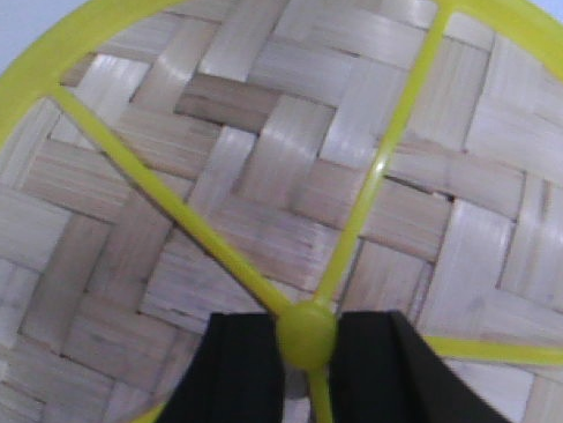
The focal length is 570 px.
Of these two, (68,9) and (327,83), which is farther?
(68,9)

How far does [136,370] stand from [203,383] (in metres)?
0.047

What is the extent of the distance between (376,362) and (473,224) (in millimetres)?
53

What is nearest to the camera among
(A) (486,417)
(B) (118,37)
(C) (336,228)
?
(A) (486,417)

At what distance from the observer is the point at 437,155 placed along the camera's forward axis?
0.142 meters

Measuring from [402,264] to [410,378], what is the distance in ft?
0.153

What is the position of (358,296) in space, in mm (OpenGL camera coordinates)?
(18, -20, -133)

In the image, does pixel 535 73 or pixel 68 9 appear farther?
pixel 68 9

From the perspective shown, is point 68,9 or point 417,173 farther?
point 68,9

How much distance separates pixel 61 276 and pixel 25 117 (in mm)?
45

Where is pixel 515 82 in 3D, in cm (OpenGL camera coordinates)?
(6.3, 3.5, -15.1)

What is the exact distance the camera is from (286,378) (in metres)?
0.130

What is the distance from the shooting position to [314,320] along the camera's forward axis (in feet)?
0.404

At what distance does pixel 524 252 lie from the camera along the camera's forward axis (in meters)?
0.138

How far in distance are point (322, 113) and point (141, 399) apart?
80 millimetres

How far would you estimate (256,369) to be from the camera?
0.315 ft

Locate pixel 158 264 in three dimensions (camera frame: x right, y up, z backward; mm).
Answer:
(-29, -13, -138)

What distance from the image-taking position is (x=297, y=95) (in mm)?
146

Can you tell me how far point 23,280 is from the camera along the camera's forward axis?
14.3 centimetres

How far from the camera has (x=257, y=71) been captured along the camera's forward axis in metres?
0.149

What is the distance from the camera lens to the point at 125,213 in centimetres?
14.1

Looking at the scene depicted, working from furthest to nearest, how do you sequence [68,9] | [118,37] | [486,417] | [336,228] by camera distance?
[68,9] → [118,37] → [336,228] → [486,417]
